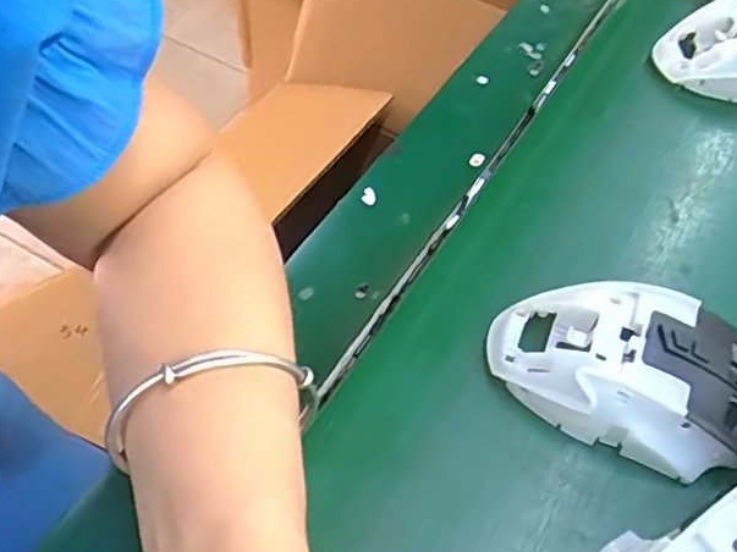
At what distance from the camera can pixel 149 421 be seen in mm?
219

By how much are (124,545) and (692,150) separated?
13.02 inches

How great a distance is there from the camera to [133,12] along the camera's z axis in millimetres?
236

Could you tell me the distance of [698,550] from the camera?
0.748ft

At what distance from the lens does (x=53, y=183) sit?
9.24 inches

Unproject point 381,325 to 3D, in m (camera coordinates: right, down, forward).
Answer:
(0.006, 0.023, 0.323)

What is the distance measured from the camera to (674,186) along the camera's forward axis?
0.364 metres

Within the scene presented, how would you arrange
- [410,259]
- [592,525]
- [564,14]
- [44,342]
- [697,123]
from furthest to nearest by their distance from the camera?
[44,342]
[564,14]
[697,123]
[410,259]
[592,525]

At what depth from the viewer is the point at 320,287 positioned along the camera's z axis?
1.059 ft

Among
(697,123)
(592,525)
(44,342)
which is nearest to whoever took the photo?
(592,525)

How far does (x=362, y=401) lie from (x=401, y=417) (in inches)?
0.71

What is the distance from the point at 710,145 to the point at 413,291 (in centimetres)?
18.7

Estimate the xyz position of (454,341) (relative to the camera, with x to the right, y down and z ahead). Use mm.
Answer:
(38, 29, 314)

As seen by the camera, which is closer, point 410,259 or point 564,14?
point 410,259

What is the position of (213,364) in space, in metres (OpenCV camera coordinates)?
(-0.048, 0.028, 0.222)

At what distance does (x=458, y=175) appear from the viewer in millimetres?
367

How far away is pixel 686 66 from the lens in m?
0.408

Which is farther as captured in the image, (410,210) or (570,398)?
(410,210)

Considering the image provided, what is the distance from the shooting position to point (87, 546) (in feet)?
0.806

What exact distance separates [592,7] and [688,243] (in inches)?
7.50

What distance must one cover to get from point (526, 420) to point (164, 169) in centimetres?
17.6

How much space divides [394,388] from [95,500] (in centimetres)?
12.1

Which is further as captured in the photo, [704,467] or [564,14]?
[564,14]
